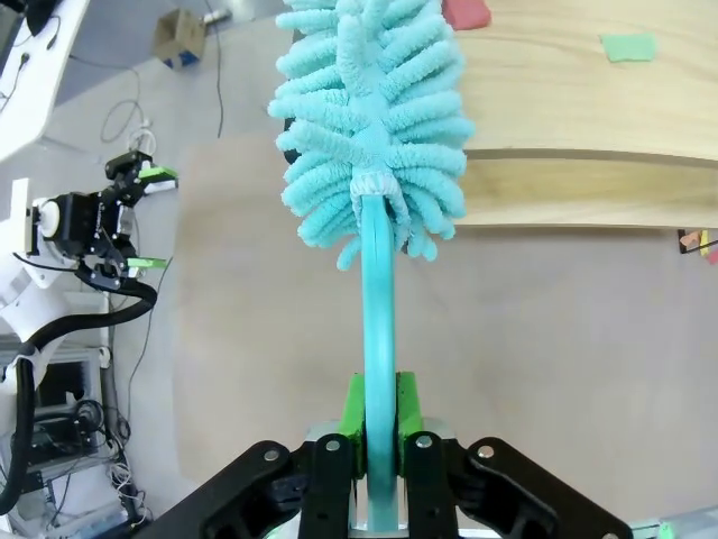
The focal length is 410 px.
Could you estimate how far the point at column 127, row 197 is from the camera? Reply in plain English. Its depth is about 38.7 centimeters.
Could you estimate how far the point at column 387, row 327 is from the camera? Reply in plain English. Its depth is about 11.6 centimeters.
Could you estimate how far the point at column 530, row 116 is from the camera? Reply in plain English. Its depth is about 17.9 centimeters.
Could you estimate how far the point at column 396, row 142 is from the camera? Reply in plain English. Its depth is about 11.8 centimeters.
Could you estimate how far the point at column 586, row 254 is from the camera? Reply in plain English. Its depth is about 47.4 centimeters.
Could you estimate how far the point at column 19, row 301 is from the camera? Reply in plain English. Its depth is about 38.2 centimeters.
